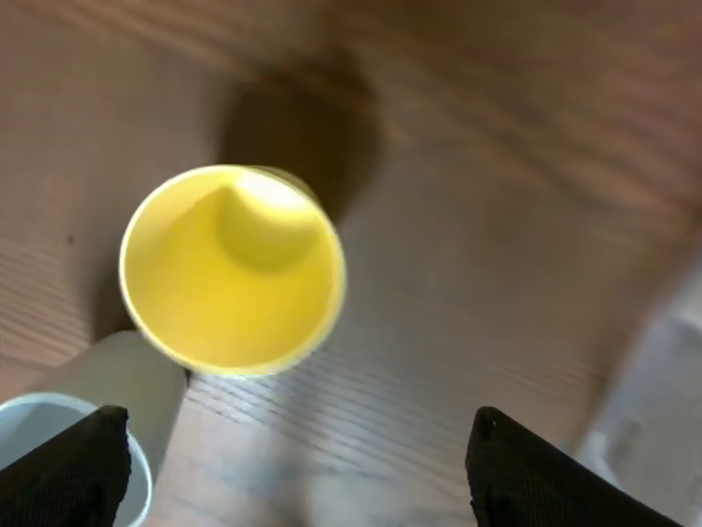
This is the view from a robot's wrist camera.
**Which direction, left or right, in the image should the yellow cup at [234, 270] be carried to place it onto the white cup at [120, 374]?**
left

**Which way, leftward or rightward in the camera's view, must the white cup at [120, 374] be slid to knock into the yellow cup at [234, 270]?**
rightward

